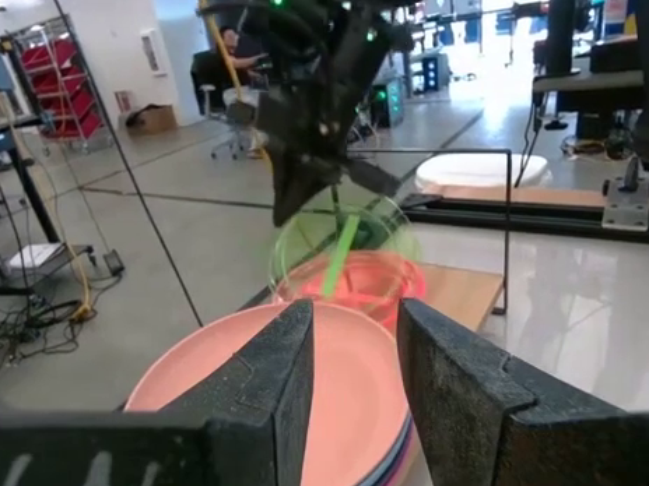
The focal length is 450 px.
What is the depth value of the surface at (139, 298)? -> Approximately 8.0 feet.
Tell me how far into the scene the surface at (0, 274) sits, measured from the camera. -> Approximately 8.3 feet.
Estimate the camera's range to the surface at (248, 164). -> Approximately 15.0 feet.
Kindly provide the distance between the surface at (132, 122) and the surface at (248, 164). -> Approximately 8.6 feet.
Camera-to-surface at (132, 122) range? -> Approximately 20.3 feet.
